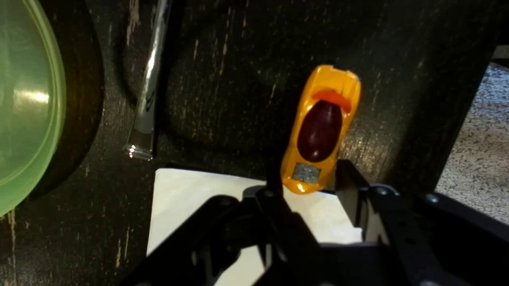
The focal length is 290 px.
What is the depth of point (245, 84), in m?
0.164
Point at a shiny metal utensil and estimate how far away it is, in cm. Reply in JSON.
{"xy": [145, 103], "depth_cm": 16.3}
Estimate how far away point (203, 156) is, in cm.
17.6
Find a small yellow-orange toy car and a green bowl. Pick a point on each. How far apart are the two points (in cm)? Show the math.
Small yellow-orange toy car: pixel (319, 131), depth ≈ 14.3 cm
Green bowl: pixel (28, 111), depth ≈ 16.4 cm
Difference across the image ≈ 16.0 cm
Depth difference = 16.4 - 14.3 = 2.1 cm
Total distance = √(difference across the image² + depth difference²) = √(16.0² + 2.1²) = 16.1 cm
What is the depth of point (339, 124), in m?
0.144
